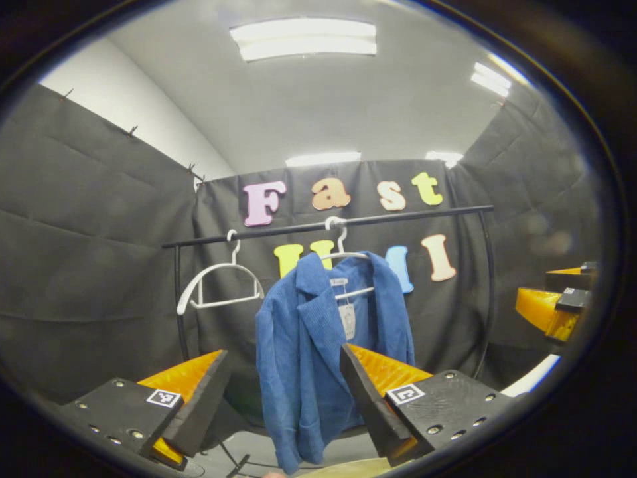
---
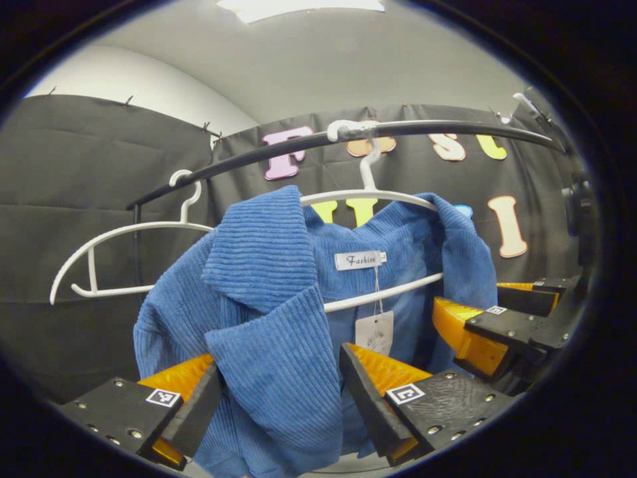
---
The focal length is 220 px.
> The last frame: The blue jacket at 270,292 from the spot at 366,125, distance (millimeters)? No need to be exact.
215 millimetres
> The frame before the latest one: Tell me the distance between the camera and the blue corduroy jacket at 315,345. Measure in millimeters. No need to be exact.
I'd estimate 344 millimetres.
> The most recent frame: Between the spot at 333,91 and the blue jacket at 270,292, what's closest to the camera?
That's the blue jacket at 270,292.
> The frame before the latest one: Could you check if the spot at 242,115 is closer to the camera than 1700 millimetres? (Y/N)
N
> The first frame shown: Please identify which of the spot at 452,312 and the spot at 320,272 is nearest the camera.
The spot at 320,272 is in front.
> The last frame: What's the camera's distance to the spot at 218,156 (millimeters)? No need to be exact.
Roughly 1147 millimetres.
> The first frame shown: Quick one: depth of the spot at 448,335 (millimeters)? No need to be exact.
It's 938 millimetres away.
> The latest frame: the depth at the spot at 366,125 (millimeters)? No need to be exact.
Close to 201 millimetres.
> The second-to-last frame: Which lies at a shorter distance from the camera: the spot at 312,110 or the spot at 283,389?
The spot at 283,389 is closer.
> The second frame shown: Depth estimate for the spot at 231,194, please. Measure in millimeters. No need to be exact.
The camera is 1051 millimetres from the spot at 231,194.
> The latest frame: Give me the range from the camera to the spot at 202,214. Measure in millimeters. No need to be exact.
It's about 1024 millimetres away.
